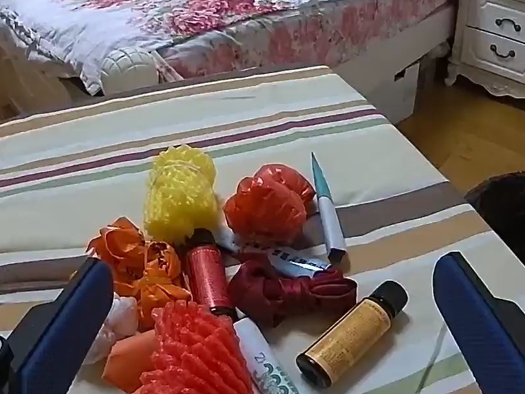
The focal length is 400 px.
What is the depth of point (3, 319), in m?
0.206
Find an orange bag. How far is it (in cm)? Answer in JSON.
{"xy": [267, 211], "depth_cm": 23.6}
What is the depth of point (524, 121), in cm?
156.4
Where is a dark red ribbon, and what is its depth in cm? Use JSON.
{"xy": [267, 296], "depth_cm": 21.0}
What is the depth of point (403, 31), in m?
1.305
